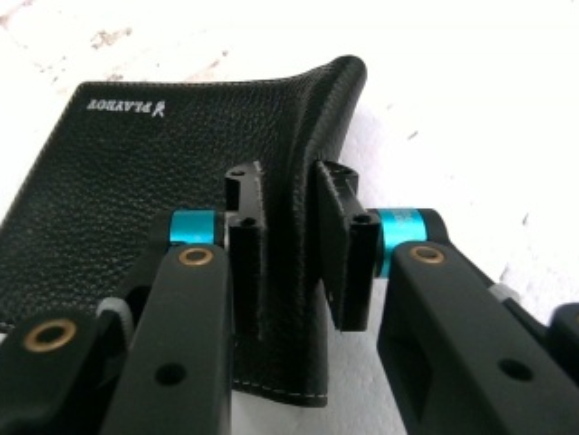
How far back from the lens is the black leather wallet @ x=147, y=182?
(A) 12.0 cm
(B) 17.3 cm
A
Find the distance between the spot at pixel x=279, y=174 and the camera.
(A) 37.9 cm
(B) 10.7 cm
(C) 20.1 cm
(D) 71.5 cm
B
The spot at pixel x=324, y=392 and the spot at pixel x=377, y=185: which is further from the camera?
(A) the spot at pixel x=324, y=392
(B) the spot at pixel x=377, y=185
B
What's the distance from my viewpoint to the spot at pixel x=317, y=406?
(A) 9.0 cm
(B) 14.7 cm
A
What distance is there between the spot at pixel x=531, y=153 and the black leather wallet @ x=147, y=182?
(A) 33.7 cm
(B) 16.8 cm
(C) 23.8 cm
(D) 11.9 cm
D
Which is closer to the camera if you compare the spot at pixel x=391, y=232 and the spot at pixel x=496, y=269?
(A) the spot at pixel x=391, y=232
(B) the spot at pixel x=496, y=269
A
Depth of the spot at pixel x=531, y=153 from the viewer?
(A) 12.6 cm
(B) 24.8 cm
A
